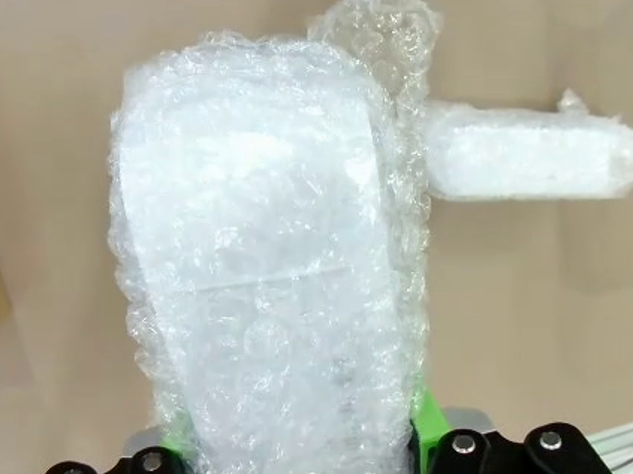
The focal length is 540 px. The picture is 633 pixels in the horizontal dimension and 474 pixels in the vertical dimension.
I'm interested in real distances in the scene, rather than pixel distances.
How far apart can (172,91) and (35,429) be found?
21.16 inches

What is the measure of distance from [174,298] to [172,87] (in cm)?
3.8

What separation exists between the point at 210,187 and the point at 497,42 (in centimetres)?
38.5

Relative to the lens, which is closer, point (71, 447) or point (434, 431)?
point (434, 431)

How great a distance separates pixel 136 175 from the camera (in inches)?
3.55

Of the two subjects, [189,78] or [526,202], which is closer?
[189,78]

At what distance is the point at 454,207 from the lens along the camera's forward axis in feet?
1.45

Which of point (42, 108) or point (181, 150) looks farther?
point (42, 108)

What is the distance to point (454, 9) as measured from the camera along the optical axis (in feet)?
1.30

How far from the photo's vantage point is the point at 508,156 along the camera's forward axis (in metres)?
0.35

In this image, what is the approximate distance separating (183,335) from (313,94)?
0.162 ft

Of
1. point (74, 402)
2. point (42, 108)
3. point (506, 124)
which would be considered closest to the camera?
point (506, 124)

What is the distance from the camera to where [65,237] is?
440 millimetres

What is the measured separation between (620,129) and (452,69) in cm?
14.0

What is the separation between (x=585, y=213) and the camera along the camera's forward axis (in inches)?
17.65

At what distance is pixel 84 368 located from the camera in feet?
1.56

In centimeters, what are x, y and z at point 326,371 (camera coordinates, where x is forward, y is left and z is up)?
(10.3, -0.2, -2.6)

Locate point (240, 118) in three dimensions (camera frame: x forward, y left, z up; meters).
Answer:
(0.091, 0.013, 0.020)

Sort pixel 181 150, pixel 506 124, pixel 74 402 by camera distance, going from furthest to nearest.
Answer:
1. pixel 74 402
2. pixel 506 124
3. pixel 181 150

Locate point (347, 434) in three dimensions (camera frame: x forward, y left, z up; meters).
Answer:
(0.108, -0.007, -0.041)

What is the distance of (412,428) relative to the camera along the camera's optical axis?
112 millimetres

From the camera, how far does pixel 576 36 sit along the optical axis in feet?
1.32

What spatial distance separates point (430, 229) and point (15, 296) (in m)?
0.38
